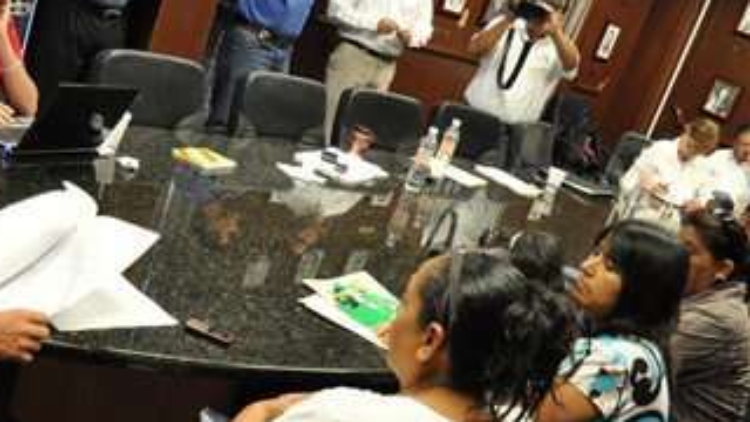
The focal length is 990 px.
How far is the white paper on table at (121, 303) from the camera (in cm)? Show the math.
Endpoints: (51, 325), (176, 319)
Real span ≈ 24.4 cm
Apparent span = √((176 − 51)² + (325 − 319)²) = 125 px
Distance = focal length × real span ÷ apparent span = 990 × 24.4 ÷ 125 = 193.2 cm
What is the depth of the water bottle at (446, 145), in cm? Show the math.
Endpoints: (458, 117), (434, 179)
Real span ≈ 27.1 cm
Apparent span = √((458 − 434)² + (179 − 117)²) = 66 px
Distance = focal length × real span ÷ apparent span = 990 × 27.1 ÷ 66 = 406.5 cm
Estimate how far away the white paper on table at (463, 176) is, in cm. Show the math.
Endpoints: (446, 169), (485, 186)
Real span ≈ 18.5 cm
Apparent span = √((485 − 446)² + (186 − 169)²) = 43 px
Distance = focal length × real span ÷ apparent span = 990 × 18.5 ÷ 43 = 425.9 cm
